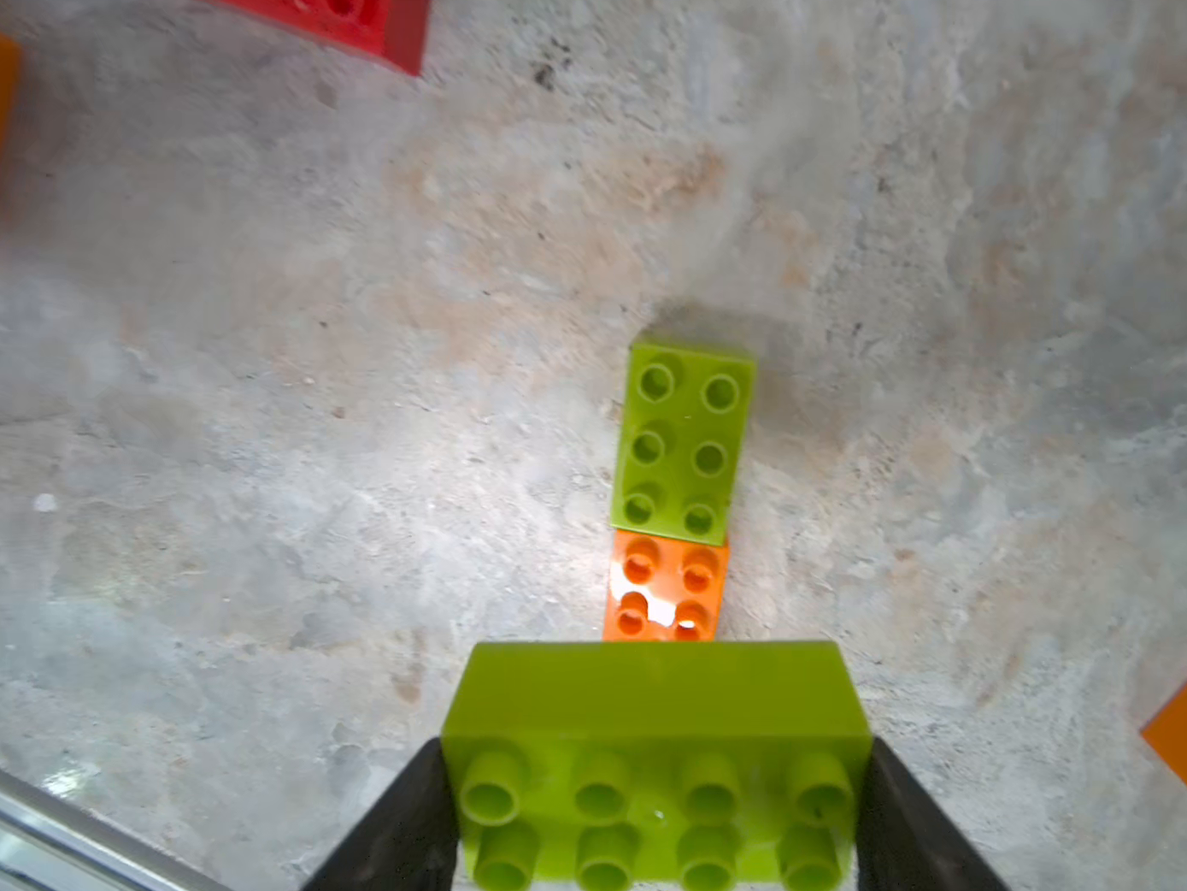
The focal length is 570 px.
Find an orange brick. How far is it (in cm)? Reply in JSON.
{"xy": [665, 587], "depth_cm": 16.3}
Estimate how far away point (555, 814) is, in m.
0.088
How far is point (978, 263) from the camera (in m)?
0.151
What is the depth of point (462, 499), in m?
0.184
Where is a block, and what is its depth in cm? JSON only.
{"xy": [637, 762], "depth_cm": 8.5}
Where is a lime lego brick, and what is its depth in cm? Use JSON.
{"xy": [688, 392], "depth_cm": 14.6}
